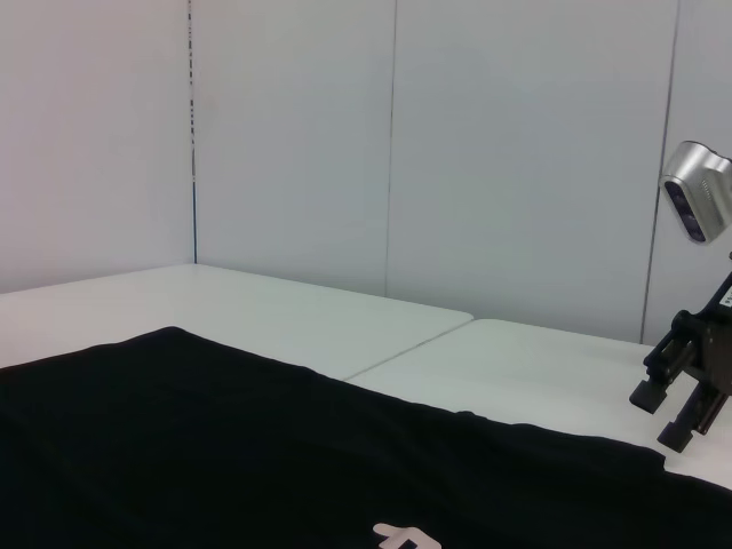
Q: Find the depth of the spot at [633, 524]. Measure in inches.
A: 17.7
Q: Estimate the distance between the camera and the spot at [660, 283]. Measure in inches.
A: 35.2
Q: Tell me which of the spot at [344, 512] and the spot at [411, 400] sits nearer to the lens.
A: spot at [344, 512]
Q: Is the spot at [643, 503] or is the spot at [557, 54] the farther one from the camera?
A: spot at [557, 54]
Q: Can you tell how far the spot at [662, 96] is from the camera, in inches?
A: 33.7
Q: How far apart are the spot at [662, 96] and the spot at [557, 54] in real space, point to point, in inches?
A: 5.6
